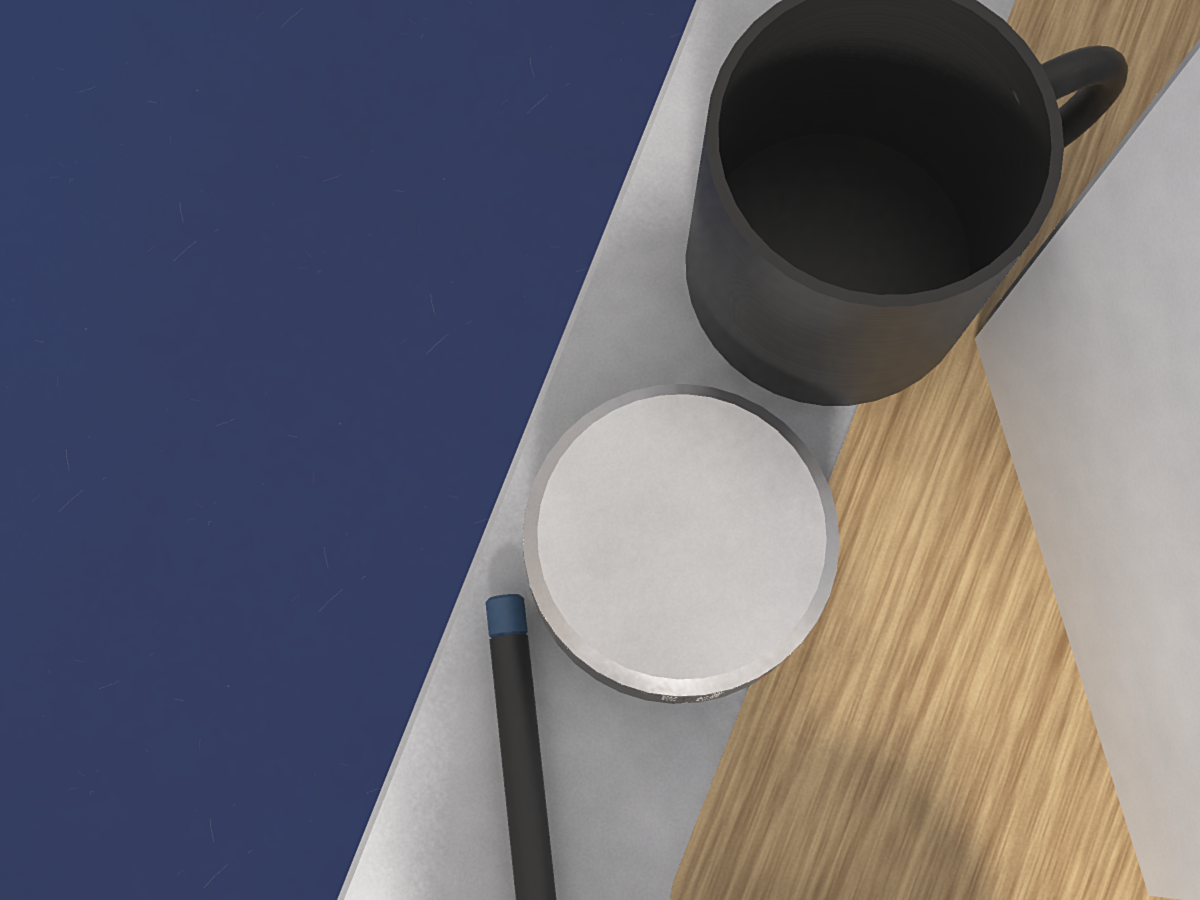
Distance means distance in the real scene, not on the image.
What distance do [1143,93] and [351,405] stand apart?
1009 millimetres

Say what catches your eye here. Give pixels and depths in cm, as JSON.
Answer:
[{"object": "can", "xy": [680, 543], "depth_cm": 44.1}]

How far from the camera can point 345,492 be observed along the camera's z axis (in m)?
1.422

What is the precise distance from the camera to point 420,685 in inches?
54.57

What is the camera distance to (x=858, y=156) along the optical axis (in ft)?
1.636

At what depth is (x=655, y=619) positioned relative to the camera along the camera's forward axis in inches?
17.18

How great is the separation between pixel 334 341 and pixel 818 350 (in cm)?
106.0

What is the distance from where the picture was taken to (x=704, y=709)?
1.530 ft

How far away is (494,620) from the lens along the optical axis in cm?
46.2

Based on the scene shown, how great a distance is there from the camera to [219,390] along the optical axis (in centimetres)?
144.2

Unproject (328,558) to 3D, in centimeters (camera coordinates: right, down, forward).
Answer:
(-23.1, 9.2, 141.0)

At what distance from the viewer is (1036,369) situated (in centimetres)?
44.2

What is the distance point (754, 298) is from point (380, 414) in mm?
1039

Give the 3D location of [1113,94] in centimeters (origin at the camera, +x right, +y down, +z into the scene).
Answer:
(13.7, -9.5, 44.4)

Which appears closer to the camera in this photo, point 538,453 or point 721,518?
point 721,518

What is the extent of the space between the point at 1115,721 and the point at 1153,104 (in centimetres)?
18.2

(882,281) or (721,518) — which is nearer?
(721,518)
